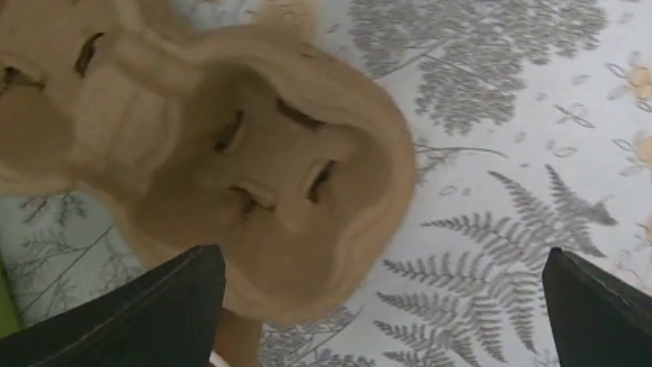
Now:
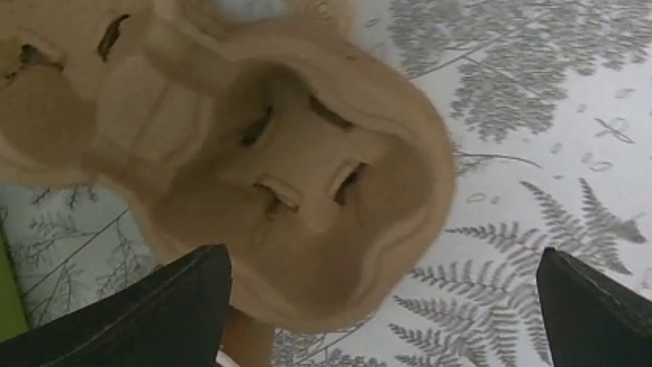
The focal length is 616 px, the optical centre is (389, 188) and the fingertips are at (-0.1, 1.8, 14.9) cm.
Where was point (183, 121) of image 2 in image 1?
[154, 124]
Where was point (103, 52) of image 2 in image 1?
[81, 69]
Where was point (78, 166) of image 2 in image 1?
[59, 174]
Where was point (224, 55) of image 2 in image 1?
[186, 59]
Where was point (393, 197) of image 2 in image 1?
[359, 189]
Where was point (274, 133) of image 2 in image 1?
[246, 137]
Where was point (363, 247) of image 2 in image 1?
[334, 239]
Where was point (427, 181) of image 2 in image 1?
[388, 169]
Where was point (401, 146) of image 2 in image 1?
[363, 138]
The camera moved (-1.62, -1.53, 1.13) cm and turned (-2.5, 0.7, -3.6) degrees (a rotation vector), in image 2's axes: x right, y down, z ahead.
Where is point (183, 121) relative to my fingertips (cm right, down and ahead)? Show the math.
Match in image 1: (154, 124)
Lens distortion: small
Without the rotation = (154, 124) rotated by (2.5, -0.7, 3.6) degrees = (149, 81)
Disparity in y = 81 - 121 = -40 px
Pixels from centre = 81 - 188 = -107 px
Depth = (focal length * move down - pixels from centre * move ahead) / disparity = (616 * (-1.53) - (-107) * 1.13) / (-40) = (-942.48 - (-120.91)) / (-40) = -821.57 / (-40) = 20.5 cm
Right of the camera = (x - centre x) * depth / focal length = (183 - 389) * 20.5 / 616 = -6.9 cm
Down from the camera = (y - centre y) * depth / focal length = (121 - 188) * 20.5 / 616 = -2.2 cm
From the fingertips = (right, down, depth) - fingertips = (-6.9, -2.2, 20.5) - (-0.1, 1.8, 14.9) = (-6.8, -4.0, 5.6) cm
Would closing now pinch that exact spot? no
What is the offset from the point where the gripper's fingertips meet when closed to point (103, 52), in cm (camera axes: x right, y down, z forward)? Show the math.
Match in image 1: (81, 69)
Lens distortion: small
Without the rotation = (81, 69) rotated by (2.5, -0.7, 3.6) degrees = (77, 20)
Disparity in y = 20 - 52 = -32 px
Pixels from centre = 20 - 188 = -168 px
Depth = (focal length * move down - pixels from centre * move ahead) / disparity = (616 * (-1.53) - (-168) * 1.13) / (-32) = (-942.48 - (-189.84)) / (-32) = -752.64 / (-32) = 23.5 cm
Right of the camera = (x - centre x) * depth / focal length = (103 - 389) * 23.5 / 616 = -10.9 cm
Down from the camera = (y - centre y) * depth / focal length = (52 - 188) * 23.5 / 616 = -5.2 cm
From the fingertips = (right, down, depth) - fingertips = (-10.9, -5.2, 23.5) - (-0.1, 1.8, 14.9) = (-10.8, -7.0, 8.6) cm
Would closing now pinch that exact spot? no
